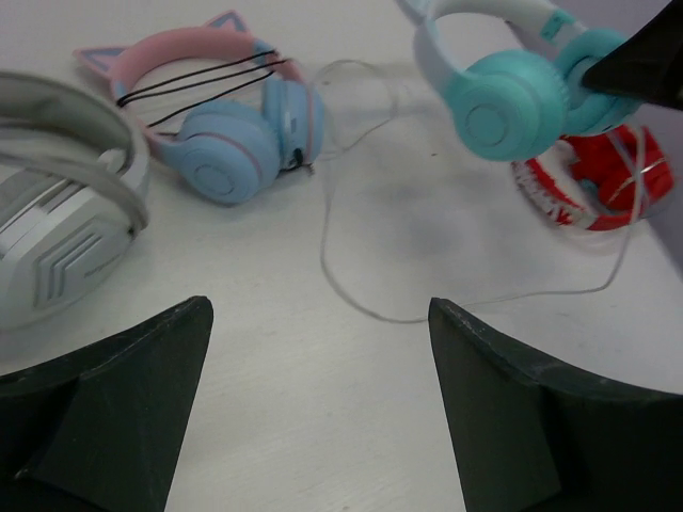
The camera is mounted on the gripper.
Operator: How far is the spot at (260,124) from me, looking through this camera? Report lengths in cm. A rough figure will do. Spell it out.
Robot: thirty-three centimetres
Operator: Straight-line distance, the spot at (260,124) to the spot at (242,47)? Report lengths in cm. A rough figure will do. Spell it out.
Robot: sixteen centimetres
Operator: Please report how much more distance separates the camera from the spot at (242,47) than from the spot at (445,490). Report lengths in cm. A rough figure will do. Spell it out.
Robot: ten centimetres
